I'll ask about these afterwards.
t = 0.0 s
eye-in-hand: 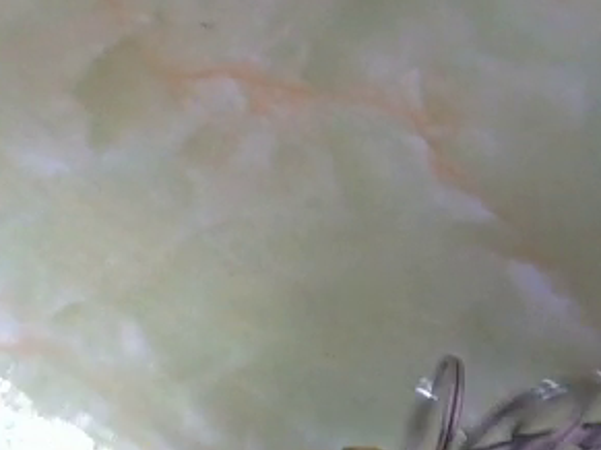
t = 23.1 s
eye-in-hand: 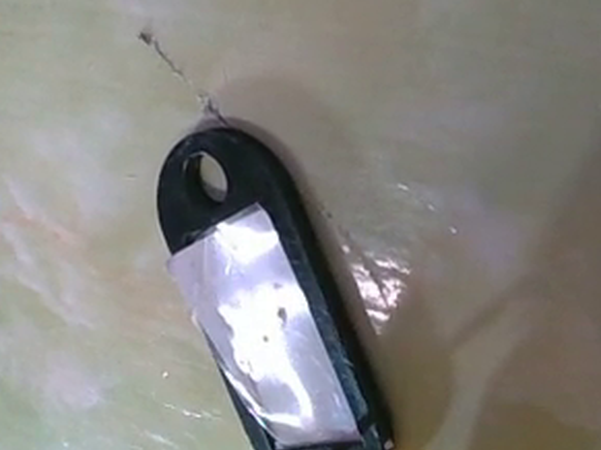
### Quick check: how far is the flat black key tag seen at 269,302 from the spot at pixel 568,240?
Around 0.037 m, point to point.

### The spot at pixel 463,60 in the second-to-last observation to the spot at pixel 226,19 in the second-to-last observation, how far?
Straight line: 0.043 m.

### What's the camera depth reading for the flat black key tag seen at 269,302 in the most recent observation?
It's 0.098 m away.

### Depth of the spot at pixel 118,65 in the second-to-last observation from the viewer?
Its depth is about 0.139 m.

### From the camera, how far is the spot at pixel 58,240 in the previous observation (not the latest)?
It's 0.143 m away.

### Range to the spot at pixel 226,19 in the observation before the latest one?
0.139 m.

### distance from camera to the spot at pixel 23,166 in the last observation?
I'd say 0.122 m.

